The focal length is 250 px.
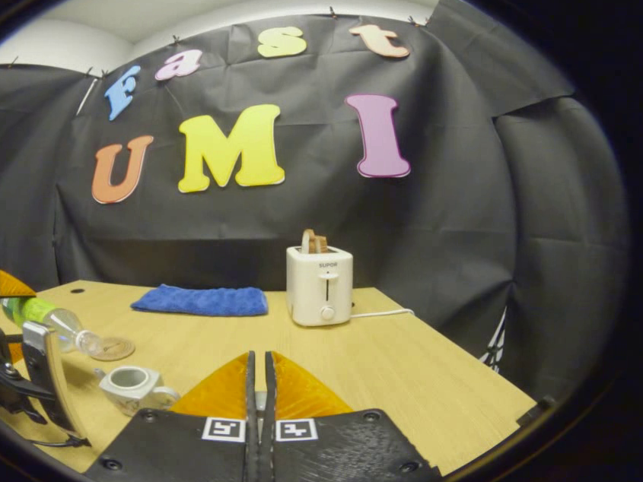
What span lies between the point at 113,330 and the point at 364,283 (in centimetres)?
67.8

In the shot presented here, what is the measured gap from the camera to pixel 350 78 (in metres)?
0.637

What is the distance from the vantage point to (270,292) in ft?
2.271

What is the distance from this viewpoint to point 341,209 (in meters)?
0.664

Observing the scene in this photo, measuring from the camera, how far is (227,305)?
1.749 feet

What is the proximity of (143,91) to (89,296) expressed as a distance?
39.42 inches

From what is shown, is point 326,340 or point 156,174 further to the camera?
point 156,174

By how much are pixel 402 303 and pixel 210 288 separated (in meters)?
0.597

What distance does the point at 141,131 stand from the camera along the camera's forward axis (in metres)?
0.657

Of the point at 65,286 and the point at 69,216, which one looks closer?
the point at 65,286

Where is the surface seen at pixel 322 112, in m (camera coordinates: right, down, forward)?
(0.026, -0.447, 0.649)

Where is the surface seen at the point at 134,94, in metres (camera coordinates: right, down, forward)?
(-0.783, -0.793, 0.648)

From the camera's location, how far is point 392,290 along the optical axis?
699 millimetres

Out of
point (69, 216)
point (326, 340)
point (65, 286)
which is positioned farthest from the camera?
point (69, 216)

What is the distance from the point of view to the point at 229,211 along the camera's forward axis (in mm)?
671

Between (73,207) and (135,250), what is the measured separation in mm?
452

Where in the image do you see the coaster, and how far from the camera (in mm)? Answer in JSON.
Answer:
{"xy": [114, 349], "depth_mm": 249}

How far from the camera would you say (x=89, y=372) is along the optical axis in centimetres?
16.8
